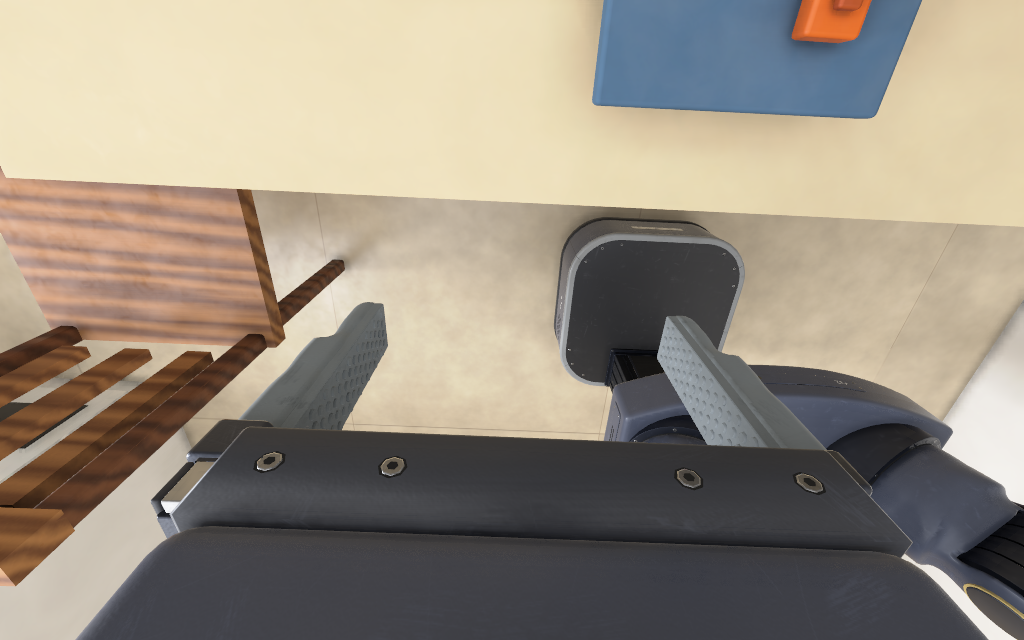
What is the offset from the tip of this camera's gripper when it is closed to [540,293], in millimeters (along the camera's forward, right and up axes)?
(1216, 92, 95)

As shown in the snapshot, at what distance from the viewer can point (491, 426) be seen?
5.390 feet

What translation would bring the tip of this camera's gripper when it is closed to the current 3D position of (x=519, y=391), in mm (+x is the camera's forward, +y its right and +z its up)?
(1400, 24, -272)

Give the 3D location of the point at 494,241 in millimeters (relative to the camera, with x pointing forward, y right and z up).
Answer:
(1300, -56, 252)

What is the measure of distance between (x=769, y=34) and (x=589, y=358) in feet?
3.047

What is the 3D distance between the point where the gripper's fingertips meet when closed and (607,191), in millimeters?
371

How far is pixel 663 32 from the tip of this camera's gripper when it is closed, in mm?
329

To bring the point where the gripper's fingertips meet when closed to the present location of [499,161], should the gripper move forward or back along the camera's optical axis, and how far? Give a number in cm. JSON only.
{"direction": "forward", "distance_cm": 30.4}

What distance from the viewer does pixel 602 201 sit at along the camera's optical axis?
487 mm

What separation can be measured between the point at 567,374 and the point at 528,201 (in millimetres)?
1113

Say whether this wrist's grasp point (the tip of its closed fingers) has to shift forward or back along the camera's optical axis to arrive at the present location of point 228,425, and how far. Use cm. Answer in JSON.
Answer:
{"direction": "back", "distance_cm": 7.5}

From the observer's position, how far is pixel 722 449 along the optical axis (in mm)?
76

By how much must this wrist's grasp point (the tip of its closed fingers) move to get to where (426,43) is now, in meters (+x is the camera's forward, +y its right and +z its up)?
(0.253, -0.093, 0.289)

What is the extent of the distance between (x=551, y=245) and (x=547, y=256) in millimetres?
39

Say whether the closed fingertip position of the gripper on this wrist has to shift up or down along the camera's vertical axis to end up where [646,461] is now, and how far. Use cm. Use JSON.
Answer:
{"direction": "down", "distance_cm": 2.1}

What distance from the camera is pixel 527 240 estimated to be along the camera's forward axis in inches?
51.10

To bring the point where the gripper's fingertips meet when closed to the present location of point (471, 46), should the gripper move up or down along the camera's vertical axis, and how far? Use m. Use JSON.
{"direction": "up", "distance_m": 0.287}

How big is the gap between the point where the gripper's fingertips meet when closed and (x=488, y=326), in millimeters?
1277

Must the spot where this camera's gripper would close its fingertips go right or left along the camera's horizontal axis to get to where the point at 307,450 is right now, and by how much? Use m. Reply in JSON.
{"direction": "left", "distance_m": 0.041}

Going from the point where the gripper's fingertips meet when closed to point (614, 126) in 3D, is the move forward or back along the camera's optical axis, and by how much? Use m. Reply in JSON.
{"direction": "forward", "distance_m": 0.287}
